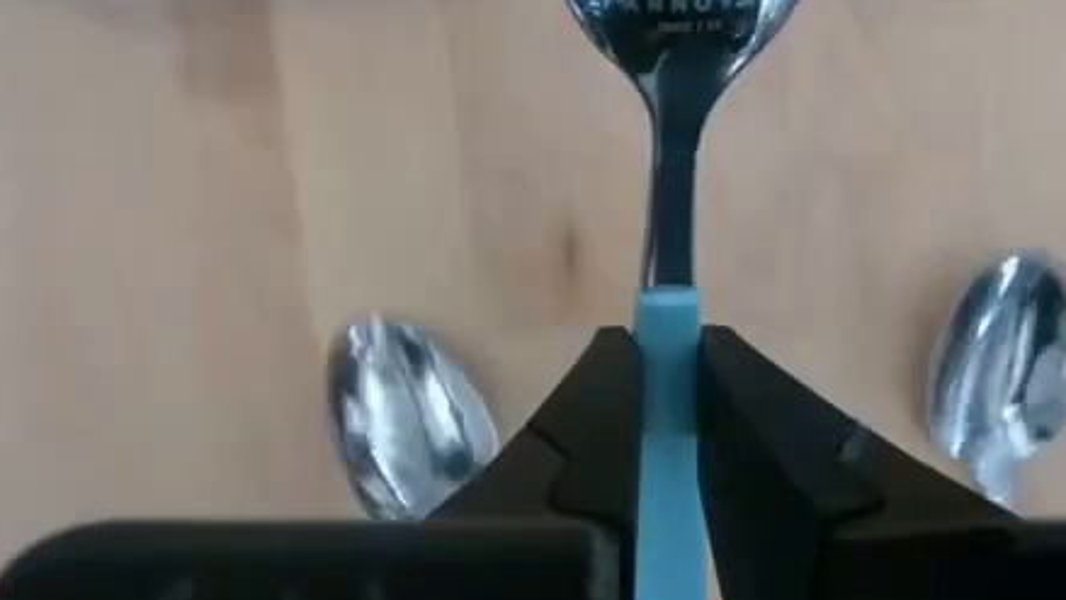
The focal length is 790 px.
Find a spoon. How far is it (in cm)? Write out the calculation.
Position in the image: (1008, 360)
Opposite edges: (963, 460), (1058, 271)
Apparent span = √((1058 - 963)² + (460 - 271)²) = 212 px
True span ≈ 5.5 cm
Depth = focal length · true span / apparent span = 790 · 5.5 / 212 = 20.5 cm
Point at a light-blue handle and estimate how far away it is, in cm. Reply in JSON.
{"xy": [668, 530], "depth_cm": 9.6}
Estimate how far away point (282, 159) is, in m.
0.21
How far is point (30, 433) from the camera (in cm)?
21.2
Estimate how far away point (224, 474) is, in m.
0.21
